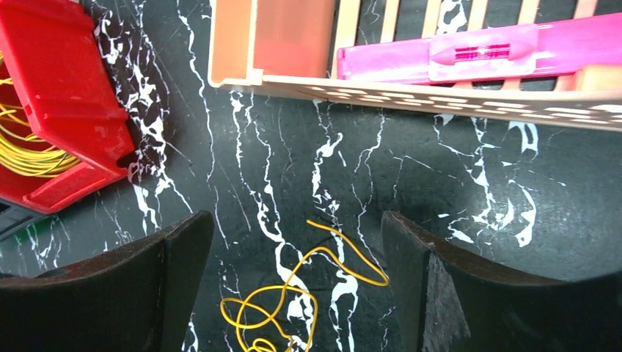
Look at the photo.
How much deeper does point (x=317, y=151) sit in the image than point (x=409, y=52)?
around 1.8 inches
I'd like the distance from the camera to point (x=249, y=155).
around 9.7 inches
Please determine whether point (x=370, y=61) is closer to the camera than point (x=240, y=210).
yes
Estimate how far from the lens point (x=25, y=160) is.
around 10.5 inches
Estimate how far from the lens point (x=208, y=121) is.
around 10.1 inches
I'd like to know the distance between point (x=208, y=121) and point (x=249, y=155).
around 1.8 inches
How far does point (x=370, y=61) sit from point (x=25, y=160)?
around 11.6 inches
